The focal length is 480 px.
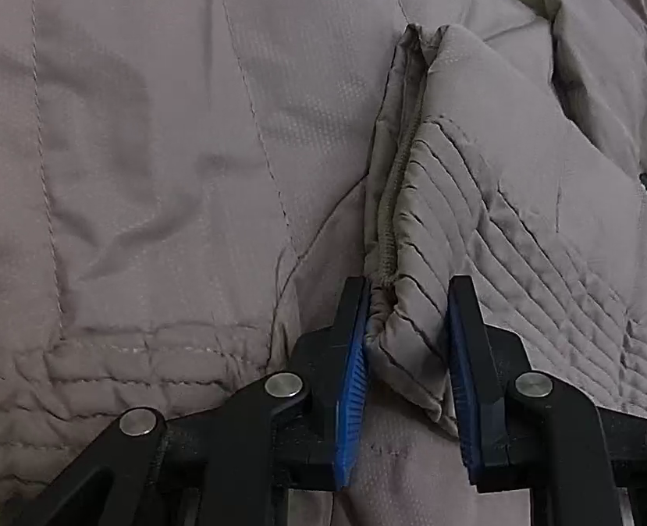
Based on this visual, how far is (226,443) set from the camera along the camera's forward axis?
7.6 centimetres

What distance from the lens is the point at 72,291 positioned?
129mm

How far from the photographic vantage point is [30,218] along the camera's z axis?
12.3 cm

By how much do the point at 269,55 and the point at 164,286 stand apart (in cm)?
9.0

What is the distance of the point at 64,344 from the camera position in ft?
0.409

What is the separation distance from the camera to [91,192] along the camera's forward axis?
135 millimetres

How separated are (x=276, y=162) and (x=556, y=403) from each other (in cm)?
12.3

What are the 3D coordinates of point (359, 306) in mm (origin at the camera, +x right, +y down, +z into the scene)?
(9, 11, 121)

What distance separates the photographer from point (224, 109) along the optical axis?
160 mm

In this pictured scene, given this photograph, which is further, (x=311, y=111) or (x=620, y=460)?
(x=311, y=111)

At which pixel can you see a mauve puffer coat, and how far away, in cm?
(56, 137), 12.9 cm

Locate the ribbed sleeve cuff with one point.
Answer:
(462, 215)

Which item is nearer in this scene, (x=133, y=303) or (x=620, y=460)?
(x=620, y=460)

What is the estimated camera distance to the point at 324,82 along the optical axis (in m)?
0.172

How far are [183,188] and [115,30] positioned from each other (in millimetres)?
58

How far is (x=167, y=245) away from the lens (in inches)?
5.80

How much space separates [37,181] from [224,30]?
8.6 centimetres

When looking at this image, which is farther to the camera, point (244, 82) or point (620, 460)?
point (244, 82)

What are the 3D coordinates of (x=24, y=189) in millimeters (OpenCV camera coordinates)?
(-90, -17, 123)
